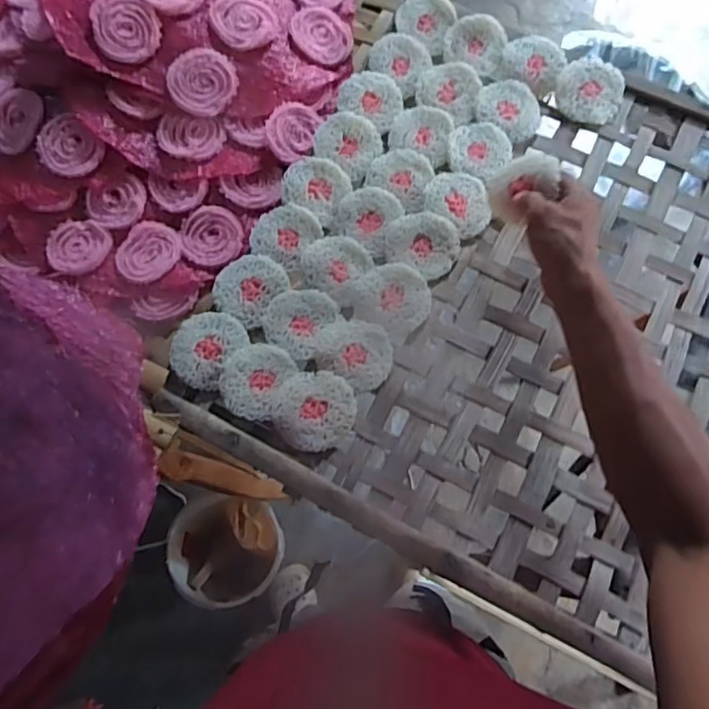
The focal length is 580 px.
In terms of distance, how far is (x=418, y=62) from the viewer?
68.0cm

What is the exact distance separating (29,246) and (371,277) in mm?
379

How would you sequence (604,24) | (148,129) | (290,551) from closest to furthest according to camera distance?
1. (148,129)
2. (290,551)
3. (604,24)

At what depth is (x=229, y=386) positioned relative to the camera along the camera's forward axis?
0.569 meters

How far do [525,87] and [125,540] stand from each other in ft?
2.070

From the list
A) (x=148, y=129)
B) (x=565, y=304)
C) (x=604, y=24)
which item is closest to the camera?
(x=565, y=304)

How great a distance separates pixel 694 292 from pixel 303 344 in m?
0.414

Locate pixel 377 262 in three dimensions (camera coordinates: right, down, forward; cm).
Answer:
(2.4, -9.7, 61.4)

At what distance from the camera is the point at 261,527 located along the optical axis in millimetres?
1167

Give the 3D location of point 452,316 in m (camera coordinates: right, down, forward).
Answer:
(0.106, -0.041, 0.631)

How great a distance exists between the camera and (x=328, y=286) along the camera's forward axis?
1.989 feet

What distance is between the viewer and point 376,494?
0.549 meters

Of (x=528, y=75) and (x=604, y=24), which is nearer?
(x=528, y=75)

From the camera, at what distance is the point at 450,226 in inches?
24.53

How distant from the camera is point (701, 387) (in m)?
0.580

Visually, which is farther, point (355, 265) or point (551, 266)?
point (355, 265)

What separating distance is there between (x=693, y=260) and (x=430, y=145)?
1.018ft

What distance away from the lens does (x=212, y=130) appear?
0.660 meters

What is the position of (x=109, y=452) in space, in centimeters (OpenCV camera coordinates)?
(-21.8, 8.7, 51.7)

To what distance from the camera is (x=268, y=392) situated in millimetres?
569

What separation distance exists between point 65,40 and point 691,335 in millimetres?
734

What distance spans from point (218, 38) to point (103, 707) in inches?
53.92

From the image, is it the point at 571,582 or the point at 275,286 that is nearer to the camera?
the point at 571,582
